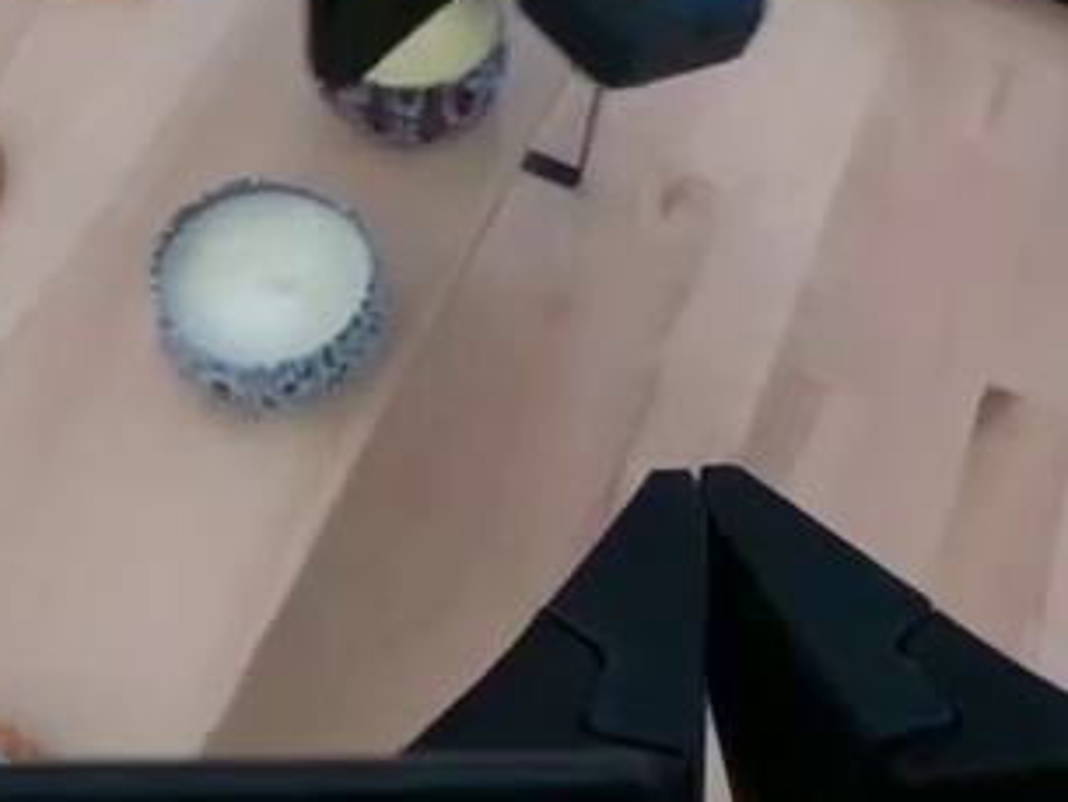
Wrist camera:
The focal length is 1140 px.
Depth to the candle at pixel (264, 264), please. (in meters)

Roughly 0.306 m.

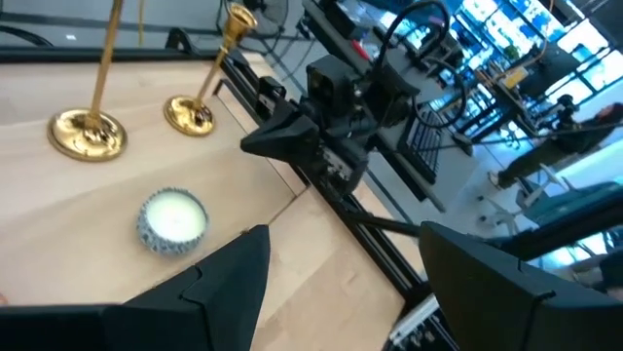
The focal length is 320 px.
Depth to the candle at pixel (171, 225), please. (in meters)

Roughly 0.287 m.

